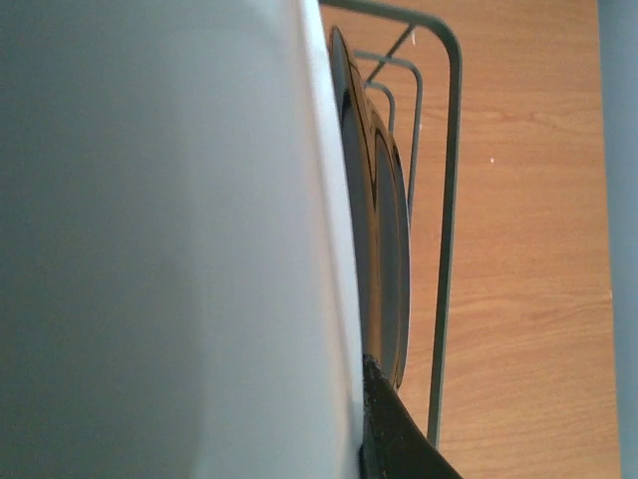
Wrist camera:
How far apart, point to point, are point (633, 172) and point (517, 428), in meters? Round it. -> about 0.30 m
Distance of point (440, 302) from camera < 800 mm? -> yes
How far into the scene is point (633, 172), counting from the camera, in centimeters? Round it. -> about 42 cm
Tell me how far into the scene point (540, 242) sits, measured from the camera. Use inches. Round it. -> about 15 in
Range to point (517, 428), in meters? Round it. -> about 0.36 m
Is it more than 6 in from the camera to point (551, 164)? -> yes
